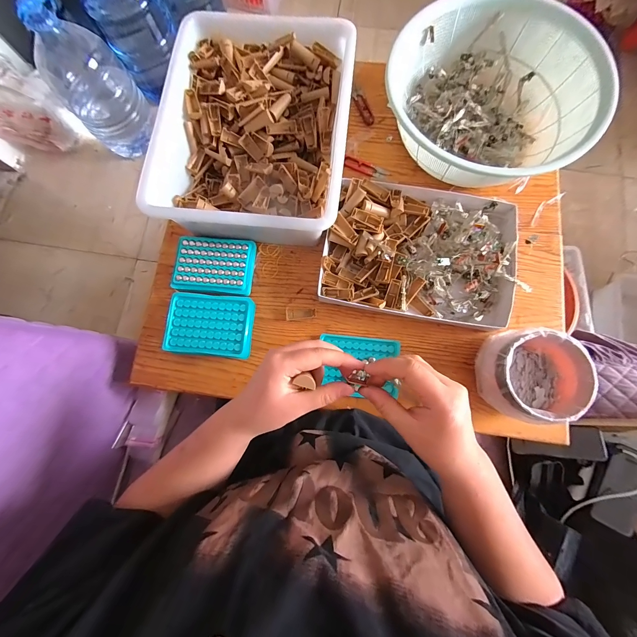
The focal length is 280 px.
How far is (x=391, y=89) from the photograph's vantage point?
432 millimetres

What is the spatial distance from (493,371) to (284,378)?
30.8 centimetres

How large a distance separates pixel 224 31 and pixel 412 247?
477 millimetres

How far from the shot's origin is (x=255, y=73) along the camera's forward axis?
18.65 inches

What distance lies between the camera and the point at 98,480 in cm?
48.7

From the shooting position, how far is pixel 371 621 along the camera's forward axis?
0.175m

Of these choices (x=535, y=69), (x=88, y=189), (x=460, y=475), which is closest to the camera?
(x=460, y=475)

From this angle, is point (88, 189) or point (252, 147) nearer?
point (252, 147)

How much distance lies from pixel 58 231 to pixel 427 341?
4.637 ft

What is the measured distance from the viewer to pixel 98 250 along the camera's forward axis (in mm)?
1057

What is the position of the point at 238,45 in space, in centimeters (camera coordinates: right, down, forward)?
(-13.9, -47.2, 48.9)

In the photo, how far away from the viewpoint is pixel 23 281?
105.3 centimetres

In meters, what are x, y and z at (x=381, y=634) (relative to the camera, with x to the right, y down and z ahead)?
(0.038, 0.192, 0.172)

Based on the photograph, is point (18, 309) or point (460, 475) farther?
point (18, 309)

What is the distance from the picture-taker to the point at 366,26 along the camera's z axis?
117.8cm

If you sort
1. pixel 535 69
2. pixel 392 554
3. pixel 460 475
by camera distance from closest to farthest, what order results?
pixel 392 554 → pixel 460 475 → pixel 535 69

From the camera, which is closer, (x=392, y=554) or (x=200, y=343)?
(x=392, y=554)

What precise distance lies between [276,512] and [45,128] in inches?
63.94

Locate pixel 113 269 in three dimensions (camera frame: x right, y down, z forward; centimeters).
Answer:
(-80.3, -19.3, 110.9)

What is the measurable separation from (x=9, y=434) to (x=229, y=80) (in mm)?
607

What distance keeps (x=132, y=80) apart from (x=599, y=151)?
1791 mm

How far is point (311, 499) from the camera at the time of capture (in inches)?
10.52

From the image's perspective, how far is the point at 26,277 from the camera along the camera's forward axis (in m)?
1.051
